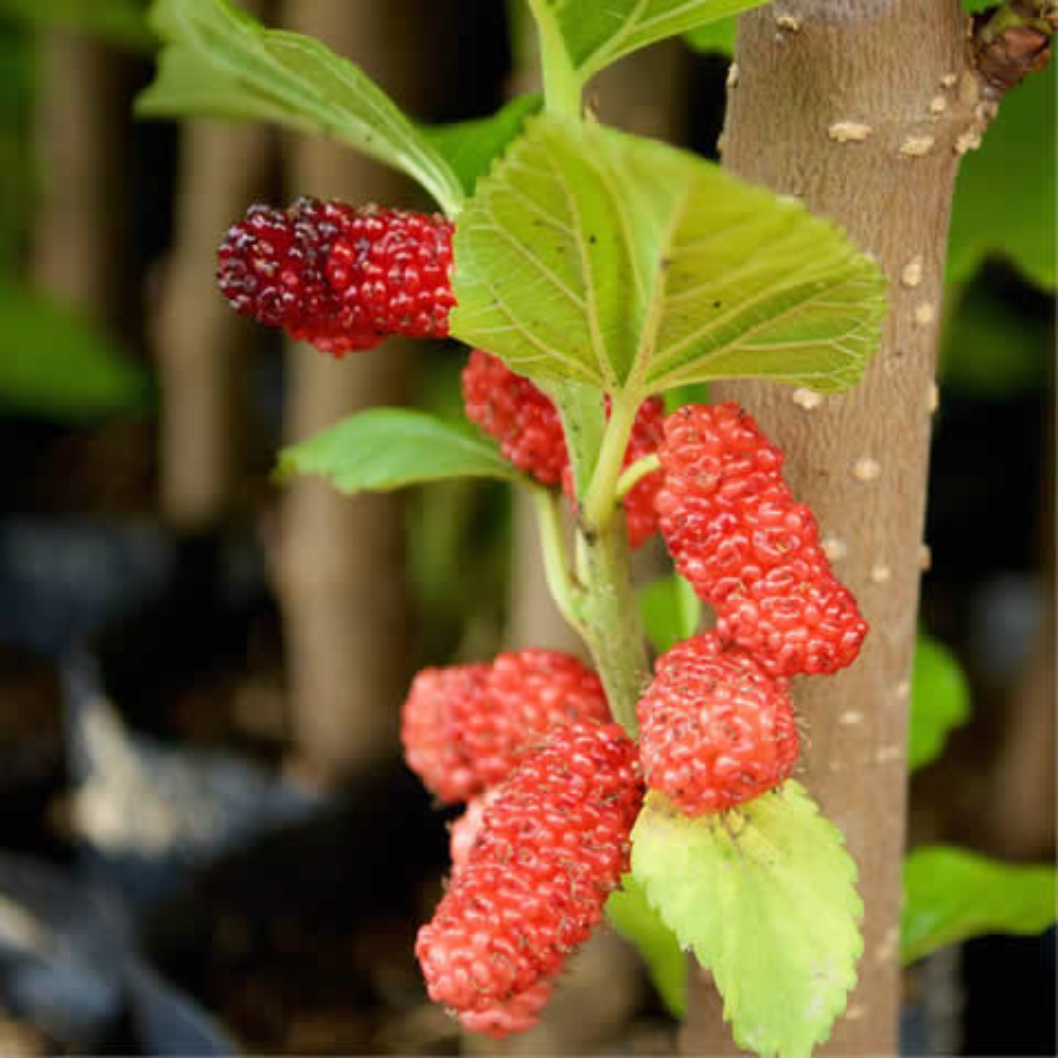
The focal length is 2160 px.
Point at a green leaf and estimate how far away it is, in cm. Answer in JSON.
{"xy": [655, 272], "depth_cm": 17.6}
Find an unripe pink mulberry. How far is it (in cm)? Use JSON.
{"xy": [536, 869], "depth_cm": 18.7}
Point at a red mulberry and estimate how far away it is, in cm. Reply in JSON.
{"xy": [752, 543], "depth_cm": 19.1}
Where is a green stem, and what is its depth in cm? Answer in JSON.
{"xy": [602, 549], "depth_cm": 20.6}
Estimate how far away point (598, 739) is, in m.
0.199
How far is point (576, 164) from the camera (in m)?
0.172
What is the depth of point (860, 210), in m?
0.199
